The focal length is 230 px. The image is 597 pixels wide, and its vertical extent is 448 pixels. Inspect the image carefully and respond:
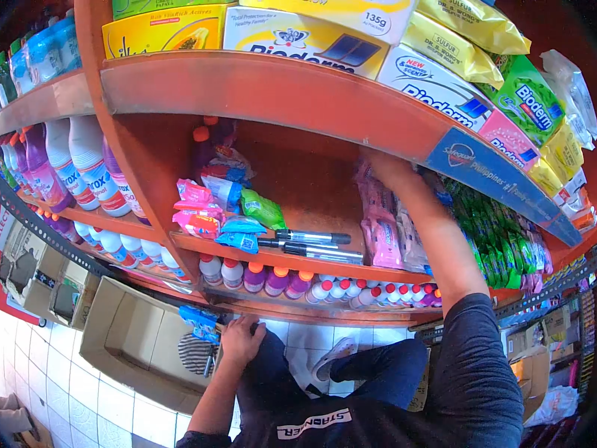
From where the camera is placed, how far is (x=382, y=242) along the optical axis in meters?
0.381

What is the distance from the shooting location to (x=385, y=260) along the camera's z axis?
367 millimetres

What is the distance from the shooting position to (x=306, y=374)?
2.556 feet

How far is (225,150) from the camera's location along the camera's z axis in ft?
1.176

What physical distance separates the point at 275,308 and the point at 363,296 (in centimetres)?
42.7

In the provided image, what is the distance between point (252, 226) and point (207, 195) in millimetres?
77

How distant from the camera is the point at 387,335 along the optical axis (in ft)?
3.119

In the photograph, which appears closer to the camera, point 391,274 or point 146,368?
point 391,274

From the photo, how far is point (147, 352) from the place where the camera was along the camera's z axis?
677 mm

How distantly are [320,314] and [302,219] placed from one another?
1.988 ft

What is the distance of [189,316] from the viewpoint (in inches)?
22.10

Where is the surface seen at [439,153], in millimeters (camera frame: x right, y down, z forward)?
(114, -56, 152)

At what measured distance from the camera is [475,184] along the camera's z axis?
6.72 inches

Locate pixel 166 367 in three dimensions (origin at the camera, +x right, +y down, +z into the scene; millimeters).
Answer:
(-514, 568, 658)

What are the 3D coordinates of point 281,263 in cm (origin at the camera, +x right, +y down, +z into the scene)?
(-3.6, 8.2, 47.4)

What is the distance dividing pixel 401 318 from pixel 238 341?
838 millimetres

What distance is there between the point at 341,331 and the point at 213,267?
0.685 m

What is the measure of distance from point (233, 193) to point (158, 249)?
0.890 ft

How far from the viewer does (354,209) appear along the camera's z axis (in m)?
0.456
